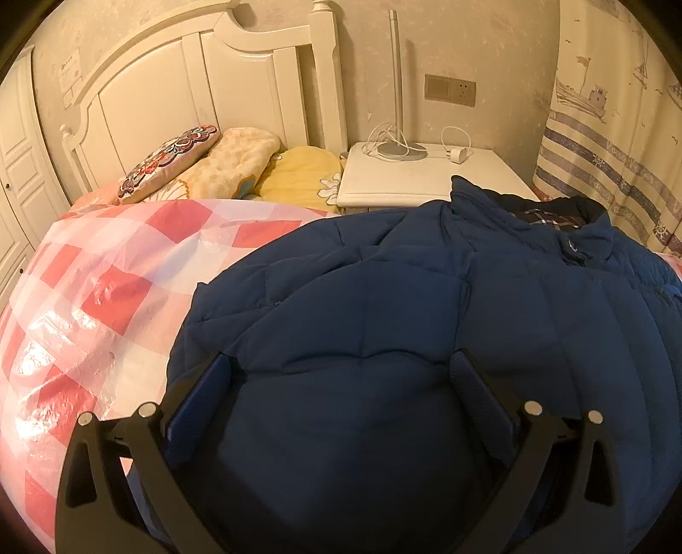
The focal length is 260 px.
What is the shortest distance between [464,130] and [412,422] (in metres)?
0.922

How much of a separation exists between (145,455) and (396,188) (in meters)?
0.606

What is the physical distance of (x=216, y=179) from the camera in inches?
21.42

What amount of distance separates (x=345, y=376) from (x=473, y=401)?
2.09 inches

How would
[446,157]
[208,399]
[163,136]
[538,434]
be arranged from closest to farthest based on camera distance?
[538,434] → [208,399] → [446,157] → [163,136]

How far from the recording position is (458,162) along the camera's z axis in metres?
0.630

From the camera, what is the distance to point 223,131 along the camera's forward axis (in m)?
0.746

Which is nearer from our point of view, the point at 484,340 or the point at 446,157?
the point at 484,340

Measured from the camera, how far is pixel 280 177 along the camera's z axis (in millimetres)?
652

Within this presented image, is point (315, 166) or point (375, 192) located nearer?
point (375, 192)

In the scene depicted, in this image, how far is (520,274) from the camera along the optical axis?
127 mm

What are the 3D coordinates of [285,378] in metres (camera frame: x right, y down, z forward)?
(-0.023, 0.042, 0.107)

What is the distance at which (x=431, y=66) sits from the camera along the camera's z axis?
572 millimetres

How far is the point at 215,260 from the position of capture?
207mm

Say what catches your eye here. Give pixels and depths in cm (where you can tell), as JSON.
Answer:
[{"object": "floral-patterned pillow", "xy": [170, 157], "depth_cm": 52.4}, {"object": "white bedside cabinet", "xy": [408, 183], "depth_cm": 57.4}, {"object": "striped nautical curtain", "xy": [614, 154]}, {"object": "navy-blue quilted puffer jacket", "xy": [383, 323], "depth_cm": 11.4}, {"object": "cream wooden headboard", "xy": [192, 85], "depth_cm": 61.7}]

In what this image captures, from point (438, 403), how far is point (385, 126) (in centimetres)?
86.1

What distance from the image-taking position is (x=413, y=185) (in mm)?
566

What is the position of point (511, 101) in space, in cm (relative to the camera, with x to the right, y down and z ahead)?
(57.9, -60.4, 58.5)
